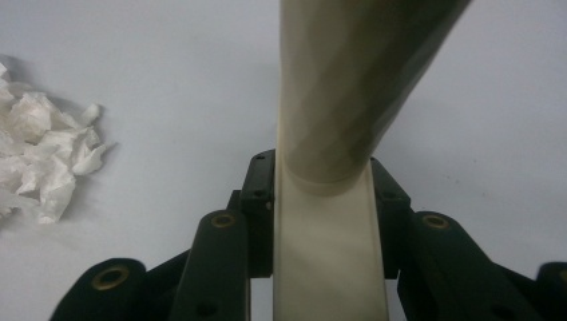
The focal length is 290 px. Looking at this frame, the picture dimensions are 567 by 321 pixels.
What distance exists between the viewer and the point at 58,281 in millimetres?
156

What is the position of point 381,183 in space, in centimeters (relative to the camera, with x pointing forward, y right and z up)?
(8.6, 2.9, -0.7)

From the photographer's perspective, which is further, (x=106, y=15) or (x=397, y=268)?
(x=106, y=15)

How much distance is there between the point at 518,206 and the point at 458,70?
0.097 metres

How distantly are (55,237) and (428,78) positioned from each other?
25.5cm

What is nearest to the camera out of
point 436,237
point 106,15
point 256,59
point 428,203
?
point 436,237

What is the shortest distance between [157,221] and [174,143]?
0.051 meters

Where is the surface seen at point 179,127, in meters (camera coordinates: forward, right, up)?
(0.193, -0.069, 0.022)

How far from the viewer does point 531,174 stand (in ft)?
0.546

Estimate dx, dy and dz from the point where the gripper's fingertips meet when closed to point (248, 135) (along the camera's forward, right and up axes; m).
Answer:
(0.076, -0.031, 0.022)

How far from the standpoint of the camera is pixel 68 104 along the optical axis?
207 mm

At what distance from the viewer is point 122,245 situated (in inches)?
6.41

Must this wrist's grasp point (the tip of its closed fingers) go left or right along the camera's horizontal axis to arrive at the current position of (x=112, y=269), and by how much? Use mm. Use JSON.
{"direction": "left", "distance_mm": 44}

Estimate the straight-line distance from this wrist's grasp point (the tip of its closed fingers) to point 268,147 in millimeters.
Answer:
75

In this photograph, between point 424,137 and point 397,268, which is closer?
point 397,268

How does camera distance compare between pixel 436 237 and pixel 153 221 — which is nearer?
pixel 436 237

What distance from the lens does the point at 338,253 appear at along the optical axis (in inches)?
2.82

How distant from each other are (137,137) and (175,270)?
149 mm

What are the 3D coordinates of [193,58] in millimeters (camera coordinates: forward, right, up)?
(219, -68, 77)

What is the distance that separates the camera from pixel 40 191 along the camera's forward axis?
164 millimetres

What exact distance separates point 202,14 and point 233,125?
11.3 centimetres

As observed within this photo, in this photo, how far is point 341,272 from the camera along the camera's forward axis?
0.069 m

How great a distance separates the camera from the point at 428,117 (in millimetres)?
186

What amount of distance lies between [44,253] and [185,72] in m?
0.142

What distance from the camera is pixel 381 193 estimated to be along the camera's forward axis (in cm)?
8.2

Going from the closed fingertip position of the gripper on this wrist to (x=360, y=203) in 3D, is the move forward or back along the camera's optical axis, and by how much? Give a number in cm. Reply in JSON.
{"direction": "back", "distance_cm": 3.4}

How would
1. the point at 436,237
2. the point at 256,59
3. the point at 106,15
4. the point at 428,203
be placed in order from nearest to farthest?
the point at 436,237
the point at 428,203
the point at 256,59
the point at 106,15
